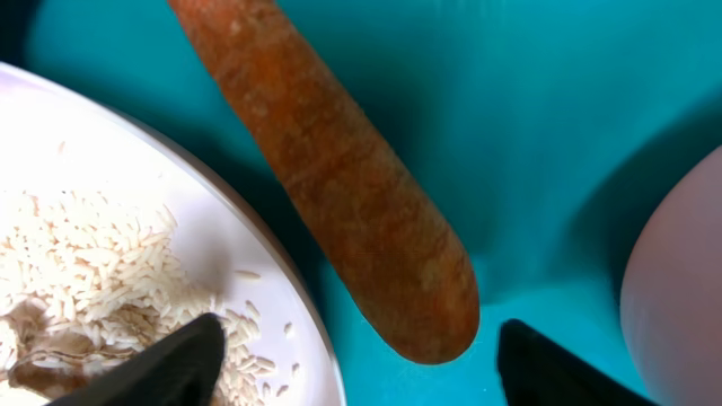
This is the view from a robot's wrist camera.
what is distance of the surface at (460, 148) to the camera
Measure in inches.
Measured from the camera, the surface at (460, 148) is 3.6 inches away.
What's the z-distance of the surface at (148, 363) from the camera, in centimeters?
The z-distance from the camera to the surface at (148, 363) is 6.6 centimeters.
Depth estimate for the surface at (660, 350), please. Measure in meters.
In camera coordinates, the surface at (660, 350) has a depth of 0.079 meters.
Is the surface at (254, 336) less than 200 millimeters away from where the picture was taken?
yes
